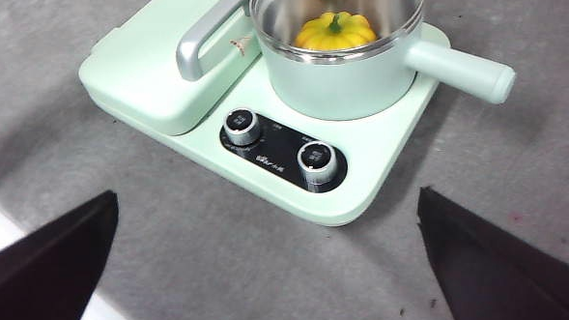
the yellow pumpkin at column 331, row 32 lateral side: right
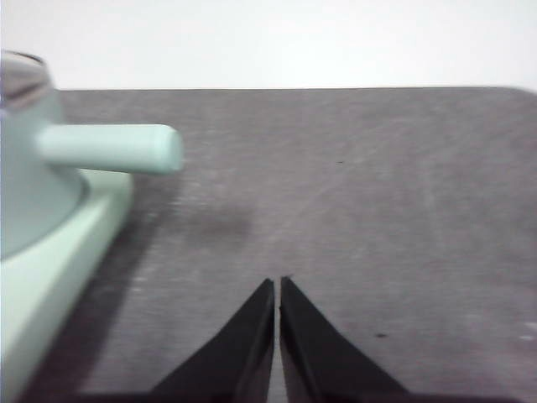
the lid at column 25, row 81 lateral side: left
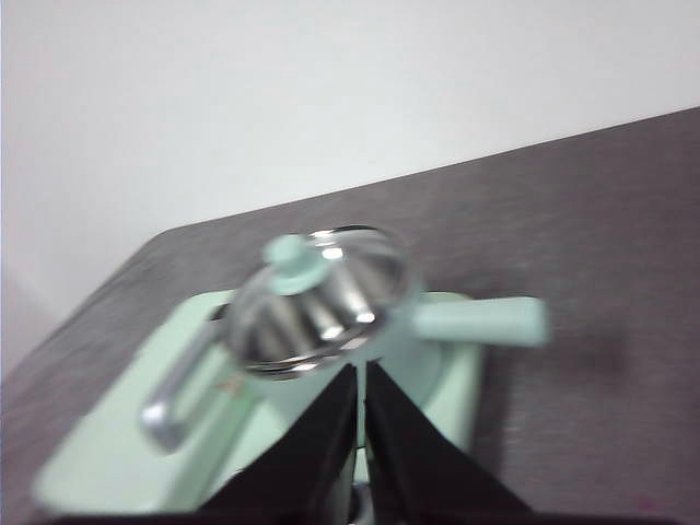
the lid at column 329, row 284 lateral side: left
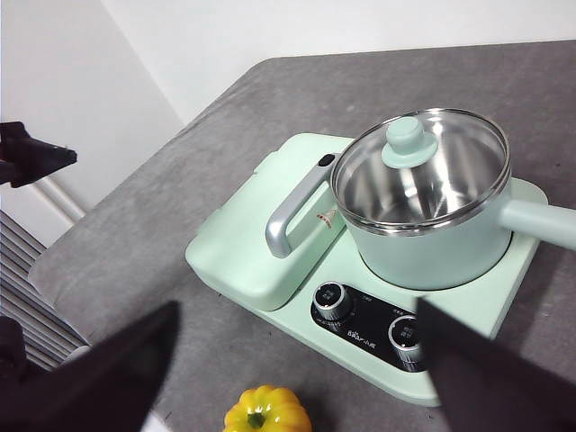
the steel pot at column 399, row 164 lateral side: right
